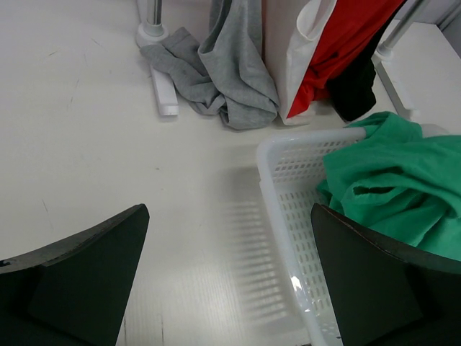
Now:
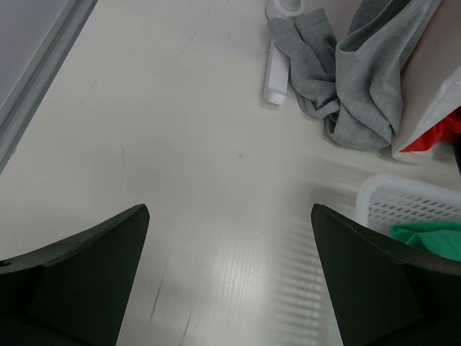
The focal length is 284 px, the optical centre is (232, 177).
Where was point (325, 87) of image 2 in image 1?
[208, 87]
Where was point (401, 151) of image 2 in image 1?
[288, 116]
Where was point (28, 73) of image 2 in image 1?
out of view
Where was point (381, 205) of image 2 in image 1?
[284, 162]
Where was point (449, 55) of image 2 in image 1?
[283, 33]
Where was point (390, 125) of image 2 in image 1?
[269, 99]
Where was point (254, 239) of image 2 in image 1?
[196, 233]
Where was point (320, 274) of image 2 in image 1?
[263, 239]
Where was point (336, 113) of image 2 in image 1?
[225, 105]
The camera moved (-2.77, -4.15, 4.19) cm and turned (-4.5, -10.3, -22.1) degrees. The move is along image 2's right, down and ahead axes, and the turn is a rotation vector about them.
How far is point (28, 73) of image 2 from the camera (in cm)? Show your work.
Match in image 1: out of view, so can't triangulate
Estimated depth ≈ 36.2 cm
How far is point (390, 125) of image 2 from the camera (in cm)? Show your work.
Match in image 1: (269, 99)
Lens distortion: small
With the camera's turn undone = (269, 99) rotated by (4.5, 10.3, 22.1) degrees = (357, 102)
Shift in x = 357 - 390 = -33 px
Pixels from centre = 357 - 232 = 125 px
Depth = (focal length * move right - pixels from centre * move ahead) / shift = (284 * (-2.77) - 125 * 4.19) / (-33) = (-786.68 - 523.75) / (-33) = -1310.43 / (-33) = 39.7 cm
